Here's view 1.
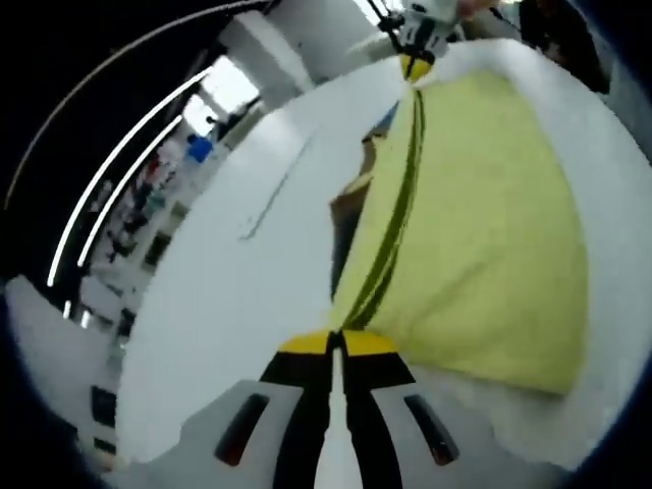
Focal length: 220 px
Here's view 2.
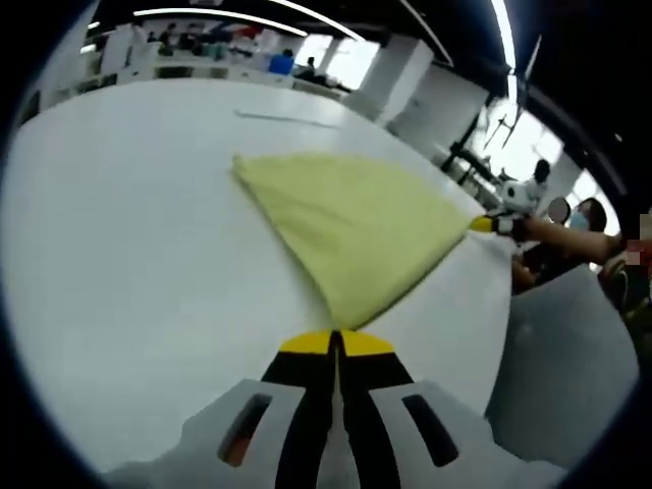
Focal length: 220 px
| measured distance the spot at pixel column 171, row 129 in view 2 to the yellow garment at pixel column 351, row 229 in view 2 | 29.6 centimeters. |
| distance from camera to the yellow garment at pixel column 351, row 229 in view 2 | 19.9 centimeters. |
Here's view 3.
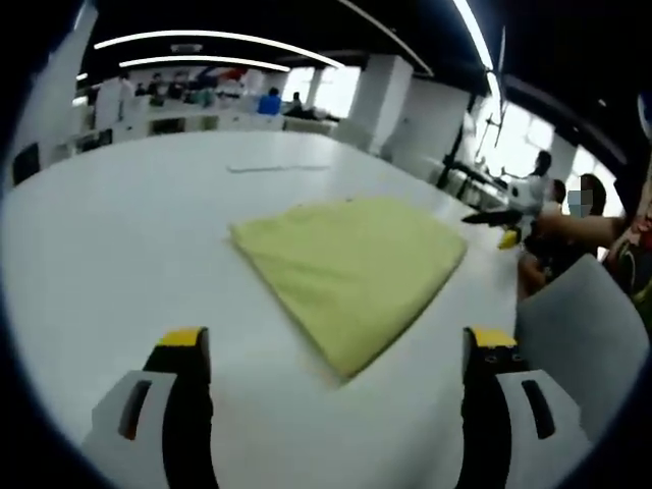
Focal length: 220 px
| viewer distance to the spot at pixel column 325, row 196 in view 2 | 22.3 centimeters. |
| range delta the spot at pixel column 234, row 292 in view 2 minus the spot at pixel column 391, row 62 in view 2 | -289.8 centimeters. |
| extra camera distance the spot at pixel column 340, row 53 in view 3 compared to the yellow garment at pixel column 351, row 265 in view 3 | 351.8 centimeters. |
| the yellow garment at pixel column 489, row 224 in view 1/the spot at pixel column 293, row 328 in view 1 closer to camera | The yellow garment at pixel column 489, row 224 in view 1. |
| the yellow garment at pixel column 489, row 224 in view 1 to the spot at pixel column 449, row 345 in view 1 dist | 8.0 centimeters. |
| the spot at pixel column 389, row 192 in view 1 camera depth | 16.9 centimeters. |
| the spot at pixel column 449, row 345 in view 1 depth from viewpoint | 9.6 centimeters. |
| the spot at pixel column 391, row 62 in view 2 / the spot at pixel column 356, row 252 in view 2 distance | 455.7 centimeters. |
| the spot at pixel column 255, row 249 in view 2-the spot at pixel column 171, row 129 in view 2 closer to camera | The spot at pixel column 255, row 249 in view 2. |
